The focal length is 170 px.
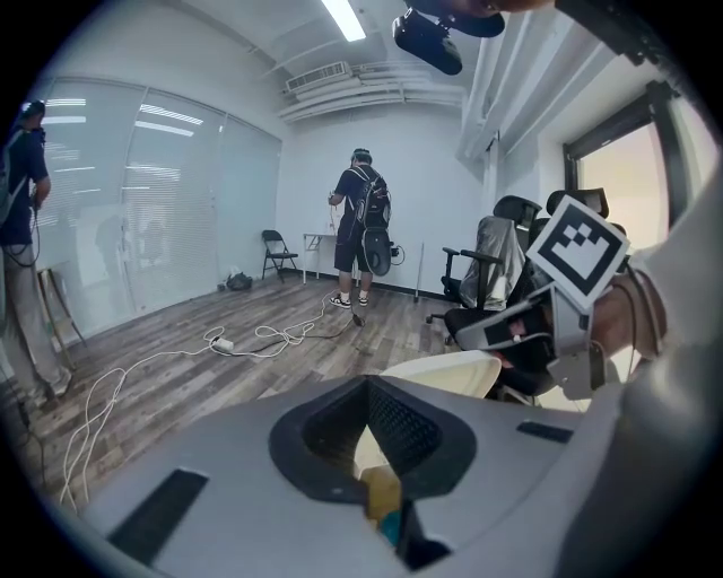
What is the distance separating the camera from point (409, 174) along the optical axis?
80.61 inches

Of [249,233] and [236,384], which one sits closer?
[236,384]

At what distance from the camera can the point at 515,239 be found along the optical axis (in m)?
0.84

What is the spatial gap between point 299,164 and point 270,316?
258.1cm

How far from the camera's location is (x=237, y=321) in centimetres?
131.1

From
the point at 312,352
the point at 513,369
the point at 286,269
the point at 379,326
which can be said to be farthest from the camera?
the point at 286,269

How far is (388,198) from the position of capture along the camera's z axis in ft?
4.80

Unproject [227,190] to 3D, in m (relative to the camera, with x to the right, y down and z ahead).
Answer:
(-1.839, -1.351, 1.760)

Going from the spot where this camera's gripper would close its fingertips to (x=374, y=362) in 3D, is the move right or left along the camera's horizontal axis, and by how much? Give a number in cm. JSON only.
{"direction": "right", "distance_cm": 6.7}

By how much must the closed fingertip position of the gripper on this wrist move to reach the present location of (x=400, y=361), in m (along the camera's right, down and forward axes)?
(0.242, 0.431, 0.958)

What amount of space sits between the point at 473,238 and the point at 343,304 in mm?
1914

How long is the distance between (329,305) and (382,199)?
1.22 m

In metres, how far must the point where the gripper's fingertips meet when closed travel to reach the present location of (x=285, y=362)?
1.05

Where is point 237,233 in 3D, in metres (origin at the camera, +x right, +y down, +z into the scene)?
(-1.827, -0.822, 2.096)

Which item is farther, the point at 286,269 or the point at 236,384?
the point at 286,269

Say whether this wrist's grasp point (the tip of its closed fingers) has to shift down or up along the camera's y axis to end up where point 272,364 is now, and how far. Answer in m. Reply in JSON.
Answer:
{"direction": "down", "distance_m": 0.406}

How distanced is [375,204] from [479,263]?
1086mm

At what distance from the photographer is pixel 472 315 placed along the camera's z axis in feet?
2.37

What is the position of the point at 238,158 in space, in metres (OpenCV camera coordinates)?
(-1.755, -1.855, 1.734)

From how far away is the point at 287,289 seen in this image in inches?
87.60

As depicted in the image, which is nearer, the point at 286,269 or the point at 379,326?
the point at 379,326

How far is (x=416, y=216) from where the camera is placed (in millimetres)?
2177

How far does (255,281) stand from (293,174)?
193.0 centimetres

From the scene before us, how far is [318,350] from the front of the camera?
3.640ft

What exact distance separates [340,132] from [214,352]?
3.24 m

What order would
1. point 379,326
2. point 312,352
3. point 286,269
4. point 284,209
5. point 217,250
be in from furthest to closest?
point 286,269, point 284,209, point 217,250, point 379,326, point 312,352

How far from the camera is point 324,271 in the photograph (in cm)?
287.2
